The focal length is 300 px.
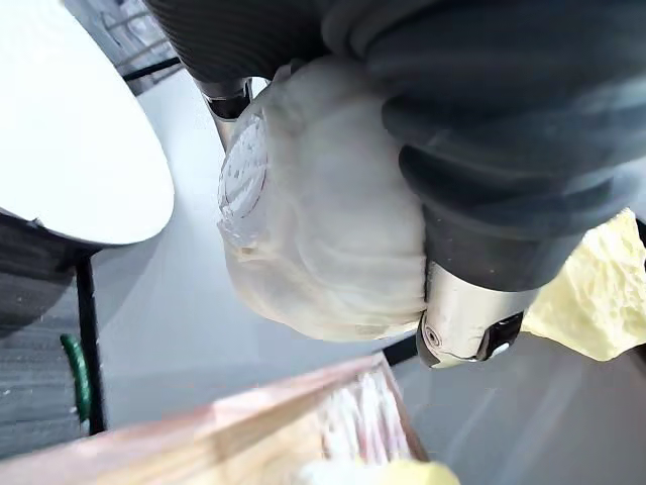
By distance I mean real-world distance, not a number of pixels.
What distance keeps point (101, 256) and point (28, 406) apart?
39.8 cm

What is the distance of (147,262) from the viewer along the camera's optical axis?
33.45 inches

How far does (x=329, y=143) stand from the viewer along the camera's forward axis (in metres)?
0.076

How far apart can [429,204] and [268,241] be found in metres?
0.051

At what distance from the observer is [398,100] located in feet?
0.203

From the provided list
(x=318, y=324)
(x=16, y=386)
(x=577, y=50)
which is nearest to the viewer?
(x=577, y=50)

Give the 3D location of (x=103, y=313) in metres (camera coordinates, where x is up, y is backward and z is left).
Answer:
(-0.167, -0.831, 0.619)

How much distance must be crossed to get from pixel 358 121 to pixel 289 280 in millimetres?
52

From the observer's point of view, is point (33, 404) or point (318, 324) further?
point (33, 404)

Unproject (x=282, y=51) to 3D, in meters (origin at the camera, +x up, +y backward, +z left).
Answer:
(0.052, -0.080, 0.013)

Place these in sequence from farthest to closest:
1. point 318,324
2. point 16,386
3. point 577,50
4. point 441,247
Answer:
point 16,386
point 318,324
point 441,247
point 577,50

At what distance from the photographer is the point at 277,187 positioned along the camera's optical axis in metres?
0.087

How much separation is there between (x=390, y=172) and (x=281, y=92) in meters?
0.037

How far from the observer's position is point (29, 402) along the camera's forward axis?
68.6 centimetres

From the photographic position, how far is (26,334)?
0.729 m

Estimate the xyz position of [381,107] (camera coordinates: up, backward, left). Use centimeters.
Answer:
(3.3, -7.1, -1.1)

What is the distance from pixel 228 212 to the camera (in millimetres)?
101

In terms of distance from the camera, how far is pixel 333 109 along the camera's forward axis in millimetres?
74

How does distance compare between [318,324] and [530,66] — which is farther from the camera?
[318,324]

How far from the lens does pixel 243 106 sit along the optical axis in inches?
4.39
